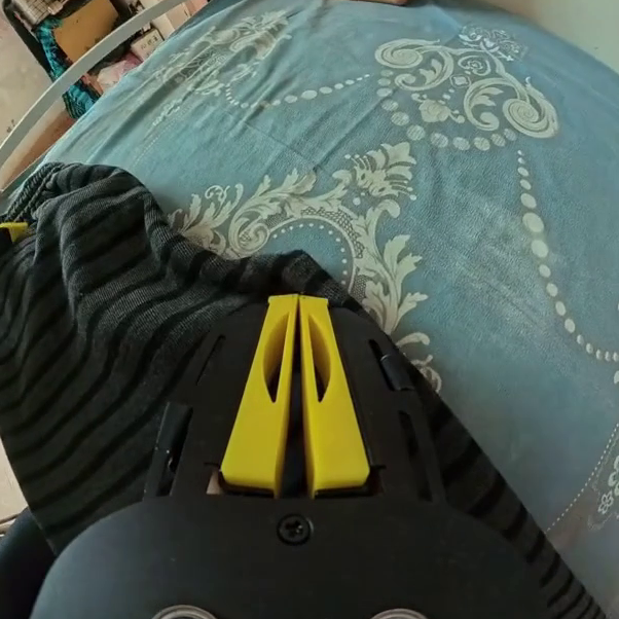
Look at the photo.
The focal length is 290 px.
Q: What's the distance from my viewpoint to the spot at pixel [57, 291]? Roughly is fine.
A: 23 cm or so.
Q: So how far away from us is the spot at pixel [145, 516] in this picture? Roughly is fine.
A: I'd say 4 cm.
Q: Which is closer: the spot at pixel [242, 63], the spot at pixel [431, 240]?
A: The nearer one is the spot at pixel [431, 240].
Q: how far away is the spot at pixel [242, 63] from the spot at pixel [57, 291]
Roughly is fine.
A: It's about 42 cm.
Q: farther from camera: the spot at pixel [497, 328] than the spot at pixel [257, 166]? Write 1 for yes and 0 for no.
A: 0
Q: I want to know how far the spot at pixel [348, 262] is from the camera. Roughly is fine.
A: Depth: 23 cm.
